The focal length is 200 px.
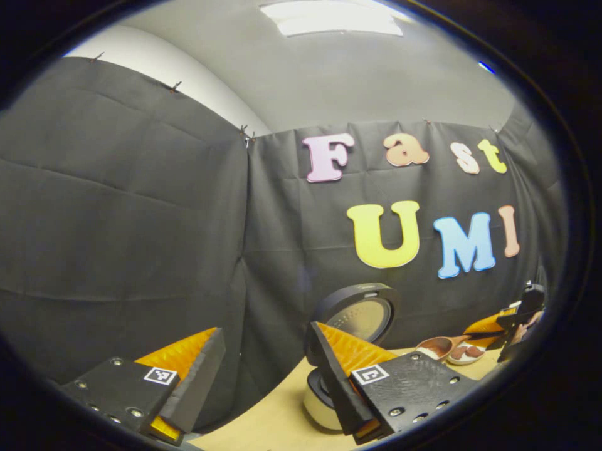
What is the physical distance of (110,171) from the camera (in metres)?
0.404

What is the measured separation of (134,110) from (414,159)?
140.1cm

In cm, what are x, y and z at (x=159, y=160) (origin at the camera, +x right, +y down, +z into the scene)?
(-55.8, -30.8, 62.2)

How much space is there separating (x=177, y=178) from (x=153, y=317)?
646 millimetres

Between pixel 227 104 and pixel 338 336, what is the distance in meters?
2.661

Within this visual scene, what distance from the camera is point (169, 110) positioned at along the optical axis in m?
0.668

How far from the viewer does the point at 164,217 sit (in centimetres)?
62.6

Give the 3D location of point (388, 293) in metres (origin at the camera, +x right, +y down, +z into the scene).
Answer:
(0.215, 0.179, 0.422)

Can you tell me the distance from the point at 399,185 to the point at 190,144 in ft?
3.557

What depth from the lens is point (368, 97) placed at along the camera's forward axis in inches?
81.50

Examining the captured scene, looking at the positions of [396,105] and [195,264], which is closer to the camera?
[195,264]

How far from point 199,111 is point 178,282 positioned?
1066mm

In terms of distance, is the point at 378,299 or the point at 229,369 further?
the point at 229,369

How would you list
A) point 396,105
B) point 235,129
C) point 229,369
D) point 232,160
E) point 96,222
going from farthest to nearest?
point 396,105
point 235,129
point 232,160
point 229,369
point 96,222

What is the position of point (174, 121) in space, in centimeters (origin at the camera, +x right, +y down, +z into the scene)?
(-58.3, -58.4, 70.0)

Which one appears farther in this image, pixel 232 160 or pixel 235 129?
pixel 235 129

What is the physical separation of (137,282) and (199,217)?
0.436 m

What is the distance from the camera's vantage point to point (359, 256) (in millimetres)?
890

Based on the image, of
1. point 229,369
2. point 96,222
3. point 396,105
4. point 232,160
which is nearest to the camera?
point 96,222

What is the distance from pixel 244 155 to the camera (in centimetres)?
122.5

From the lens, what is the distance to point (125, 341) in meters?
0.337

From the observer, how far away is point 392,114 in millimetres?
2288

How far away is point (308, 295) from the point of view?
90.4cm
